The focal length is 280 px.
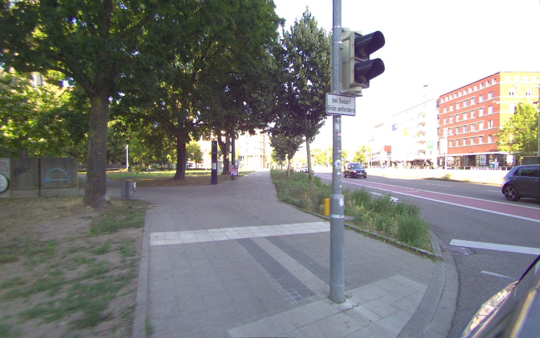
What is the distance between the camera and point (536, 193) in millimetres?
10454

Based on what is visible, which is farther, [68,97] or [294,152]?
[294,152]

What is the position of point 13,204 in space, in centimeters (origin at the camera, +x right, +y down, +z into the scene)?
(-744, 109, 821)

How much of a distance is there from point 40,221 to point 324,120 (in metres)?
9.95

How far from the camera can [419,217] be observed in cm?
822

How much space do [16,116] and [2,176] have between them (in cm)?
688

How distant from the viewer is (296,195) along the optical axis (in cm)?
1157

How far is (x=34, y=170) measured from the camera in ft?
33.4

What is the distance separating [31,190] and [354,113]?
39.1 ft

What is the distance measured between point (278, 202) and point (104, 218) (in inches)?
216

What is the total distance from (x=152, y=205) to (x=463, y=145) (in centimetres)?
8114

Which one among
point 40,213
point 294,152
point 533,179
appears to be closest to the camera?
point 40,213

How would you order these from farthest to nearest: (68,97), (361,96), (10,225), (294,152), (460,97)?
(460,97) > (294,152) > (68,97) > (10,225) > (361,96)

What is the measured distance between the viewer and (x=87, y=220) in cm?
651

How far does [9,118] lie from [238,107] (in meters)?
12.7

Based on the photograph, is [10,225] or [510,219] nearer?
[10,225]

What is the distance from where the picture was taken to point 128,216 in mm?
6936

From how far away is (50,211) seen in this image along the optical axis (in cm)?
712

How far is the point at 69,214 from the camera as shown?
694cm

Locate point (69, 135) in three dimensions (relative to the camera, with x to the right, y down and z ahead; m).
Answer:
(-8.73, -1.27, 12.37)

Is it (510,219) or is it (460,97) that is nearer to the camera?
(510,219)

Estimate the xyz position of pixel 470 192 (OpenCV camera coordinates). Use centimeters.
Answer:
(1028, 128, 1408)

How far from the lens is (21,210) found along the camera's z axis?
710cm
